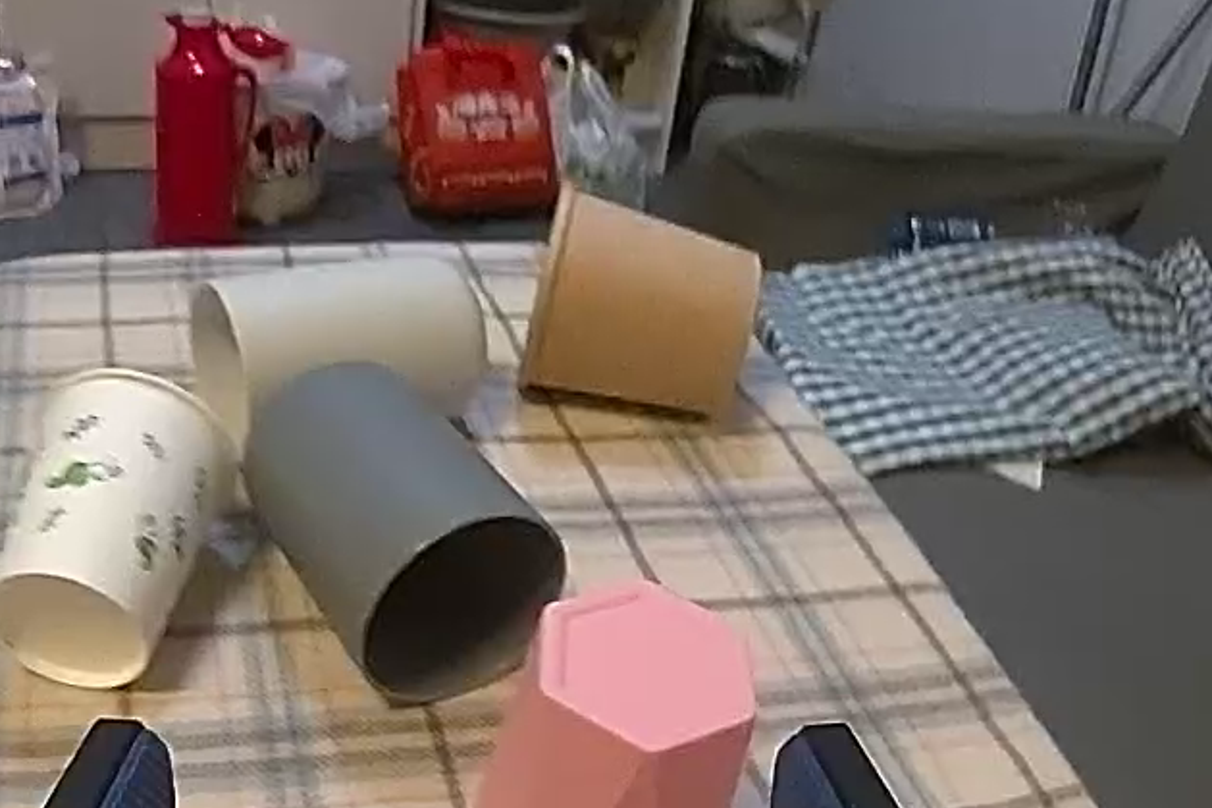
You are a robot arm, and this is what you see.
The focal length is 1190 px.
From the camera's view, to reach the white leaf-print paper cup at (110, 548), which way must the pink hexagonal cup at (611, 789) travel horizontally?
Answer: left
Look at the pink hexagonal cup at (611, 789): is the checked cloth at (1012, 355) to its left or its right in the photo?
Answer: right
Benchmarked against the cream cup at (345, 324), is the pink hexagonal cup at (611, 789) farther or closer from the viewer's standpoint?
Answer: closer
